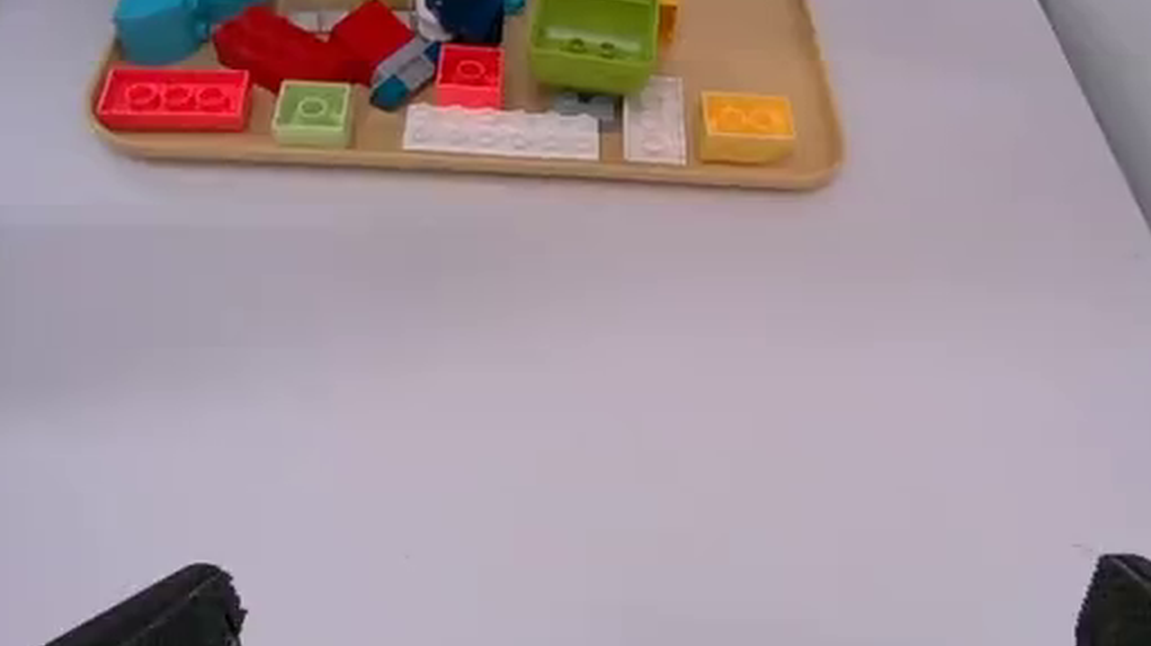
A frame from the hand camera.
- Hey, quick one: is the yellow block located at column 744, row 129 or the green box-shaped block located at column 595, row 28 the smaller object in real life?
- the yellow block
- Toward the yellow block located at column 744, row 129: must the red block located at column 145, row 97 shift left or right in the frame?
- right
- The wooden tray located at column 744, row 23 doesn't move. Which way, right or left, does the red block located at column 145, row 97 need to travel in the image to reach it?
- right
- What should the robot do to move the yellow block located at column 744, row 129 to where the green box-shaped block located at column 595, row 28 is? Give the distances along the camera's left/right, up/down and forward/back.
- left by 0.078 meters, up by 0.059 meters, forward by 0.022 meters
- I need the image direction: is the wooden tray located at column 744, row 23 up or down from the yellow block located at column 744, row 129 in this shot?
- up
